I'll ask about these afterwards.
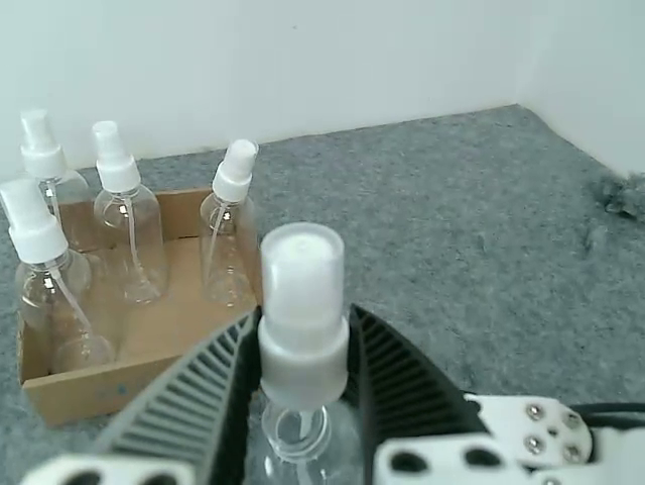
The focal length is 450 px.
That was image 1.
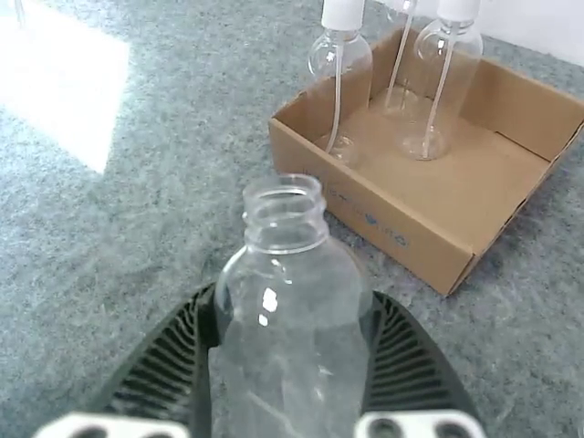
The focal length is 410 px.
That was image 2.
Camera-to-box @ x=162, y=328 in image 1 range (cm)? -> 34.9 cm
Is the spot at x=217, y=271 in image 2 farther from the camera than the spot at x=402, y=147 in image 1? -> nope
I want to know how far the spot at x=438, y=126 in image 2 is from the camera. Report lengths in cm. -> 31.8 cm
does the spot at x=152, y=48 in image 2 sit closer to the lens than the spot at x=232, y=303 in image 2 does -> nope
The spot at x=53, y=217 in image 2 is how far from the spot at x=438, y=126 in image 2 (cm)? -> 30.3 cm
